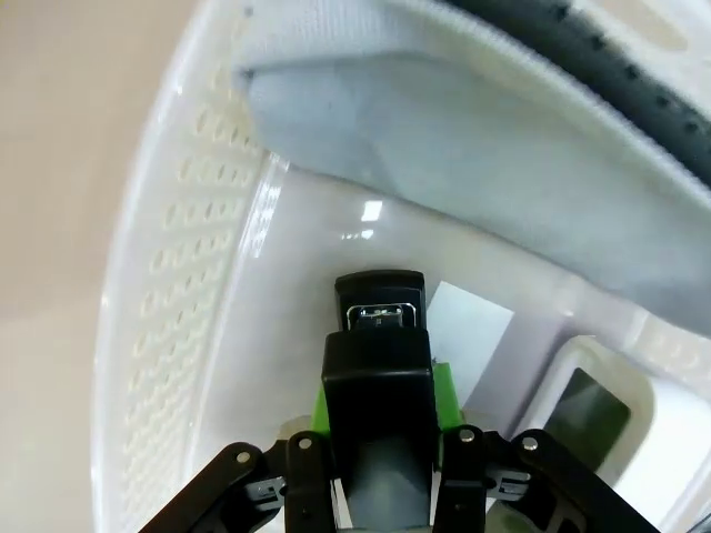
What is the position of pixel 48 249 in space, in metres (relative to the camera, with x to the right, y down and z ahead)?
(-0.151, -0.018, 0.150)

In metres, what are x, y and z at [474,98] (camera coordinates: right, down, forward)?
(0.024, -0.040, 0.076)

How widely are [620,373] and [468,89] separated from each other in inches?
4.38

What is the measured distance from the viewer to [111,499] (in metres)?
0.10

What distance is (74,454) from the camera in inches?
6.90

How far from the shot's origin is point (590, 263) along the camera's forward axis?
12.8 cm

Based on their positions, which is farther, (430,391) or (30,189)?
(30,189)

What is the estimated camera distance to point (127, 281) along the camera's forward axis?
0.284ft

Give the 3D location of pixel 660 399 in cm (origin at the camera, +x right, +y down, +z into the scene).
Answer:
(9.7, 3.7, 10.2)

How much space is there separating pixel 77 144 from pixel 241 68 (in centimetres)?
11.7

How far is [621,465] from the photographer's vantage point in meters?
0.11

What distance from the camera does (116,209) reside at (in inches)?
5.88

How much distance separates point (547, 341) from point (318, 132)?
0.441ft

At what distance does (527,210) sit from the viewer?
4.43 inches

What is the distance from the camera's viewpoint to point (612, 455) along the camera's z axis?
11.1cm

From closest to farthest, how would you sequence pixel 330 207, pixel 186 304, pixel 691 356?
pixel 186 304
pixel 330 207
pixel 691 356

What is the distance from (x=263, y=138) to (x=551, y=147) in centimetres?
7.9

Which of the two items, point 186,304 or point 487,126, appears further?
point 186,304

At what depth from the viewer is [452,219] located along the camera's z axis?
156 mm

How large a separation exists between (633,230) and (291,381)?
5.61 inches

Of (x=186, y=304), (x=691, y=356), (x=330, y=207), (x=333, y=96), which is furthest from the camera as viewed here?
(x=691, y=356)

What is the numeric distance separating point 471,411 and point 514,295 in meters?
0.06

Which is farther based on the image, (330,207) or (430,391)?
(330,207)
